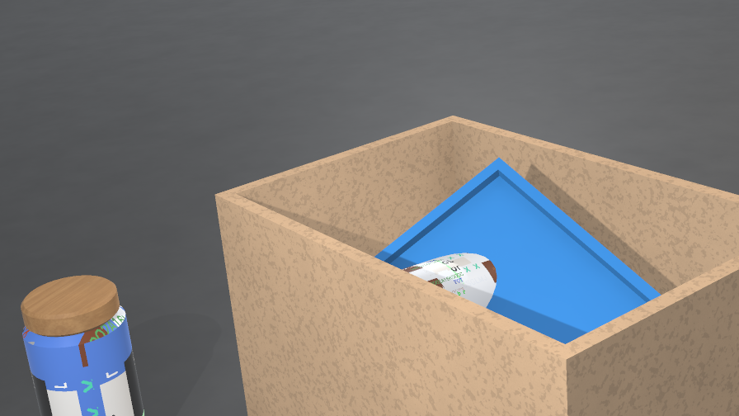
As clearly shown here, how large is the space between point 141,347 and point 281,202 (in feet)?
0.76

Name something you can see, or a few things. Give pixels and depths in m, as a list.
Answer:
- jar (80, 349): 0.690 m

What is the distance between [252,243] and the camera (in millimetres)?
694

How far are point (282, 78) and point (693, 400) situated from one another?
3.713 feet

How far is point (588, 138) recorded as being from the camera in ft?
4.15

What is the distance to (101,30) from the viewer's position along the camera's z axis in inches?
80.09

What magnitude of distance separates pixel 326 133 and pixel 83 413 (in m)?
0.70

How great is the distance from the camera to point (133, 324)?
0.94m

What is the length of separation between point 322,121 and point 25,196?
36.9 cm

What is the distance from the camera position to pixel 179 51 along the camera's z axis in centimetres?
182.6

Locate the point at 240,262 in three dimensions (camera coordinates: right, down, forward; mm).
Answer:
(-81, 35, 716)

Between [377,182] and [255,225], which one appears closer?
[255,225]

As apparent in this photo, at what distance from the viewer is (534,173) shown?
0.76 meters

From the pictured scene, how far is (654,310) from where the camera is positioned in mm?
523

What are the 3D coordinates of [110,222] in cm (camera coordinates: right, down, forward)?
(-26.4, 1.5, 115.6)

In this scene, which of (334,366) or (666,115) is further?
(666,115)

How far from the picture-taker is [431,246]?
70.2 centimetres

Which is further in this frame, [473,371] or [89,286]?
[89,286]
